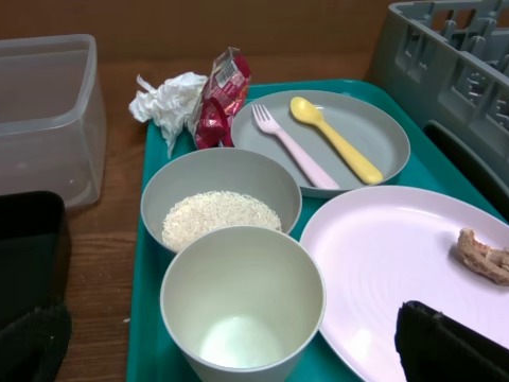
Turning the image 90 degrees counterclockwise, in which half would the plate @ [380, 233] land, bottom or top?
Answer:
top
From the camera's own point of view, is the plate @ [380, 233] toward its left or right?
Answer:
right
